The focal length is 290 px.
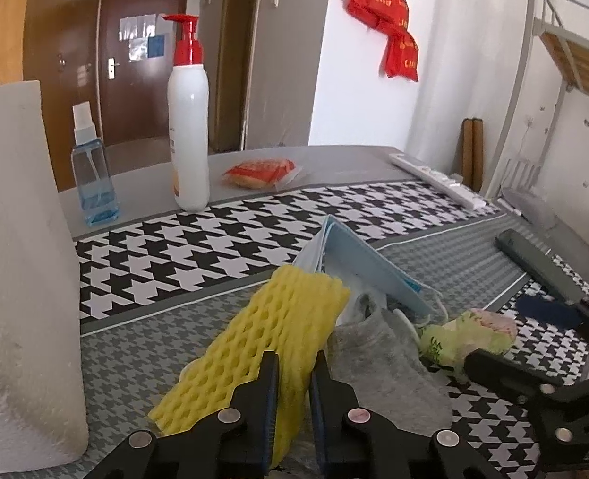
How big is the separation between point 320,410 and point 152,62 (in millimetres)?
3810

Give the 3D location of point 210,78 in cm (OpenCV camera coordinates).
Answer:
(-81.5, -163.4, 250.9)

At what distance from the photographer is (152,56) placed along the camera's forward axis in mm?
2643

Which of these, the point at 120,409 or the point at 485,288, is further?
the point at 485,288

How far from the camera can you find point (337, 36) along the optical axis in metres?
1.102

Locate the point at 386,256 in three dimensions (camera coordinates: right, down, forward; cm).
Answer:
(8.4, 1.4, 25.6)

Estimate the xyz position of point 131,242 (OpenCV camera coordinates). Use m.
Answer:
(-0.148, -0.002, 0.235)

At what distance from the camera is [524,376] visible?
3.63 inches

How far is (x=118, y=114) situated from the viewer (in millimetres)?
2816

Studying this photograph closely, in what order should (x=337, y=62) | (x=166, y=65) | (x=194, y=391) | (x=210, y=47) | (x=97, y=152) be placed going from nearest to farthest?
(x=194, y=391) → (x=97, y=152) → (x=337, y=62) → (x=210, y=47) → (x=166, y=65)

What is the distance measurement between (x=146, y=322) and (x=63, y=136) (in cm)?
184.4

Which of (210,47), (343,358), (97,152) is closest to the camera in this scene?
(343,358)

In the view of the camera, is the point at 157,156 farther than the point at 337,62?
Yes

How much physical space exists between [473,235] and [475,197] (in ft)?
0.355

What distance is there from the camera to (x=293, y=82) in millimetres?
1367

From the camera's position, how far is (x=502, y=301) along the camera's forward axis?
0.224 meters

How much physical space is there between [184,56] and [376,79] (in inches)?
55.38

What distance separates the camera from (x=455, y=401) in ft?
0.459

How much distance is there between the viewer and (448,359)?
5.61 inches

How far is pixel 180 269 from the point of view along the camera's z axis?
213 millimetres

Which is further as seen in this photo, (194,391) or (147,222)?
(147,222)

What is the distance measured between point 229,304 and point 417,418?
0.449 feet

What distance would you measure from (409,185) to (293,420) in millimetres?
405
